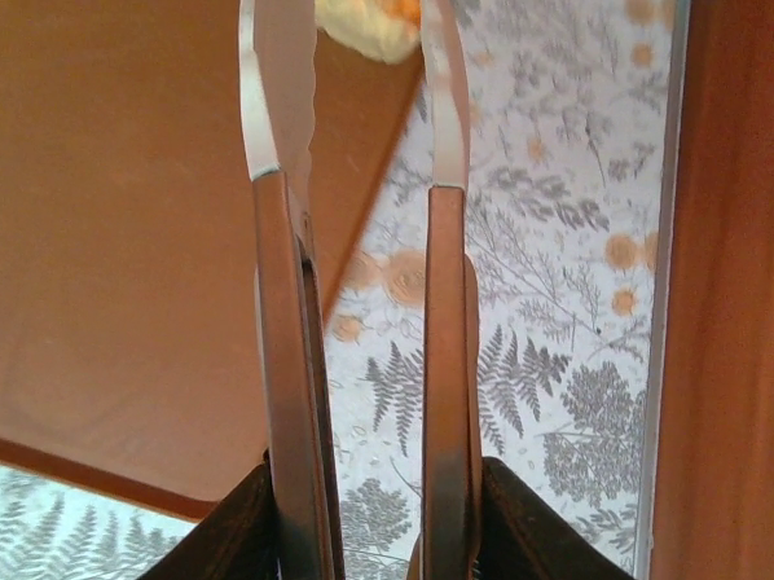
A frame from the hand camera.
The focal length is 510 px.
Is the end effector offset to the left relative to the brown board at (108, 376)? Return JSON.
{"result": false}
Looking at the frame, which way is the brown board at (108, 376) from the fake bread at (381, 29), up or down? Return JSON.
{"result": "down"}
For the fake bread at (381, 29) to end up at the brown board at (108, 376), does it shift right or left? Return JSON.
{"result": "left"}
